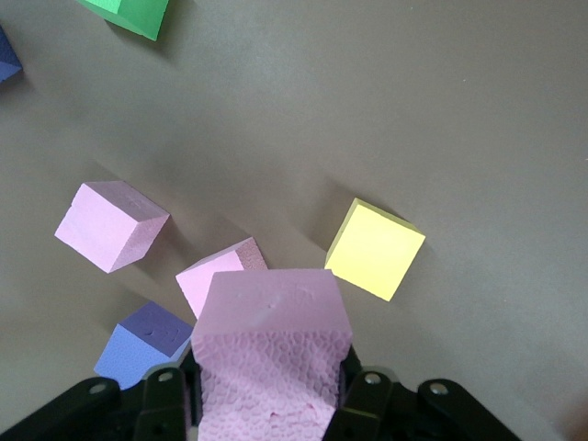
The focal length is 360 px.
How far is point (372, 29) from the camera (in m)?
0.320
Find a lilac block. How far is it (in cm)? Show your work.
Pixel: (272, 333)
Opposite edges: (194, 355), (345, 355)
Span in the image = 345 - 194 = 151 px
Physical span ≈ 5.4 cm
Depth = focal length × physical span / span in the image = 360 × 5.4 / 151 = 12.9 cm
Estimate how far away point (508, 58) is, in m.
0.309
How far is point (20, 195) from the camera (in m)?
0.394
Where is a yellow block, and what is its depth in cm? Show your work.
Pixel: (374, 248)
Opposite edges: (338, 232), (408, 267)
Span in the image = √((408 - 338)² + (267 - 232)²) = 78 px
Physical span ≈ 6.3 cm
Depth = focal length × physical span / span in the image = 360 × 6.3 / 78 = 29.1 cm
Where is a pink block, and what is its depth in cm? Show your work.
Pixel: (111, 224)
Opposite edges: (74, 198), (147, 249)
Span in the image = √((147 - 74)² + (249 - 198)²) = 89 px
Physical span ≈ 8.3 cm
Depth = focal length × physical span / span in the image = 360 × 8.3 / 89 = 33.6 cm
